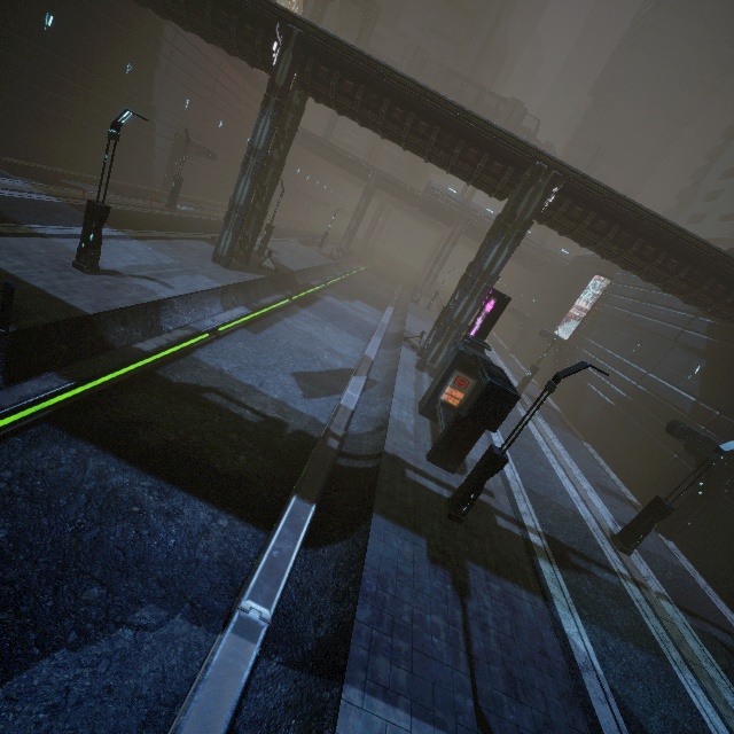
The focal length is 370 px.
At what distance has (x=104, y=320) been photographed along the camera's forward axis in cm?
1171

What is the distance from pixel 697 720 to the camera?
8.44 metres

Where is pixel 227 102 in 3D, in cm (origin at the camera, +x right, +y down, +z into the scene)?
(-1332, -2528, 3509)

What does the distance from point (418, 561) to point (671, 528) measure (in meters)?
15.6

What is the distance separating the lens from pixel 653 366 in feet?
77.4

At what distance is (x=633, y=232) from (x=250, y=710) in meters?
22.4

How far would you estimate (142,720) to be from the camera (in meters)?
5.18

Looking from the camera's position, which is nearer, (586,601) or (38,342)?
(38,342)

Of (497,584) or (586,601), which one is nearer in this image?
(497,584)

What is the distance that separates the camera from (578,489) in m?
17.2

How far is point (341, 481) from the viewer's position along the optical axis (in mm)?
11336

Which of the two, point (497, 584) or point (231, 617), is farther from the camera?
point (497, 584)

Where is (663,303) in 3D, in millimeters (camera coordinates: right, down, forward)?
(20372, -4374, 25219)

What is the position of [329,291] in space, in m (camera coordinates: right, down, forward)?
(-3.42, -6.90, 33.72)

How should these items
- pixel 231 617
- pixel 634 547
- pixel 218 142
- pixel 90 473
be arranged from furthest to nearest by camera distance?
pixel 218 142 → pixel 634 547 → pixel 90 473 → pixel 231 617

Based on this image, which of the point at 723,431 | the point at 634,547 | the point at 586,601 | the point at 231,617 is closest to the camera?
the point at 231,617

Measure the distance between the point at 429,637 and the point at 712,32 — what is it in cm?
9692

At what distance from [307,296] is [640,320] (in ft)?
80.8

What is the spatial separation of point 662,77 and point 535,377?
213ft

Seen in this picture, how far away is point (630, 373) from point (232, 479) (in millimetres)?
26413

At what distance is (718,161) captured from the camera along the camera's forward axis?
50.2m

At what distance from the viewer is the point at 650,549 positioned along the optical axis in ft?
49.9

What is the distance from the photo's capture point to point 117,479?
814 centimetres
